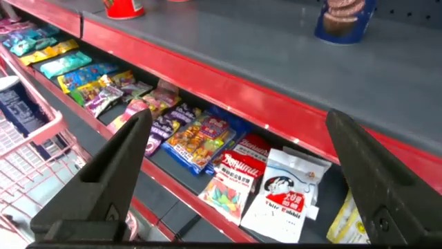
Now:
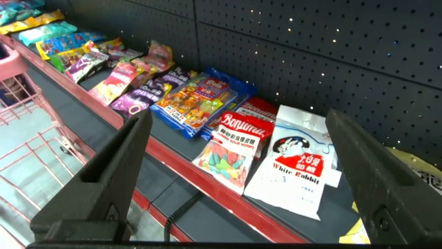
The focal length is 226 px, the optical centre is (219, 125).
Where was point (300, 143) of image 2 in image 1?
[286, 182]
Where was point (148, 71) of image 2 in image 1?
[158, 108]
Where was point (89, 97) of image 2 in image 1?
[108, 132]
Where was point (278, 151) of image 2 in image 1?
[268, 189]
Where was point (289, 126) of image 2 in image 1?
[277, 167]
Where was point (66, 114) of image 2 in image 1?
[79, 134]
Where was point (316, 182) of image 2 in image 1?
[298, 216]
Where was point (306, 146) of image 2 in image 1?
[291, 185]
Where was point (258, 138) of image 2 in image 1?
[252, 178]
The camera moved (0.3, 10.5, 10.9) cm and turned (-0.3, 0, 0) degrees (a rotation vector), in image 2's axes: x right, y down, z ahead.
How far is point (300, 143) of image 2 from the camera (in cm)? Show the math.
Same point in image 1: (286, 182)
Lens distortion: small
Corrected for the turn = (286, 182) rotated by (0.3, 0, 0) degrees = (286, 181)
Parallax in y = 181 - 143 = 38 px
Pixels from centre = 181 - 125 = 56 px
Depth = (focal length * move down - pixels from centre * move ahead) / parallax = (226 * 10.5 - 56 * 10.9) / 38 = (2373 - 610.4) / 38 = 1762.6 / 38 = 46.4 cm
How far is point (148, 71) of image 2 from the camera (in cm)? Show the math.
Same point in image 1: (158, 108)
Lens distortion: small
Corrected for the turn = (158, 108) rotated by (0.3, 0, 0) degrees = (158, 107)
Parallax in y = 107 - 71 = 36 px
Pixels from centre = 107 - 125 = -18 px
Depth = (focal length * move down - pixels from centre * move ahead) / parallax = (226 * 10.5 - (-18) * 10.9) / 36 = (2373 - (-196.2)) / 36 = 2569.2 / 36 = 71.4 cm
